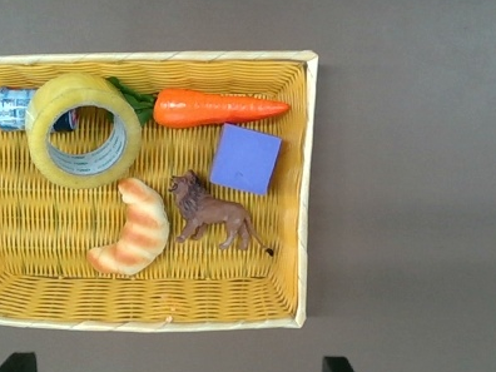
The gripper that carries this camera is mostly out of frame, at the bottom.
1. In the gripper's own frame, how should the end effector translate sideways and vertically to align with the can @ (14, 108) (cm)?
Move the gripper 19.5 centimeters left and 10.6 centimeters up.
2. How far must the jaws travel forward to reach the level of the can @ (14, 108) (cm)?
Estimated 35.4 centimeters.
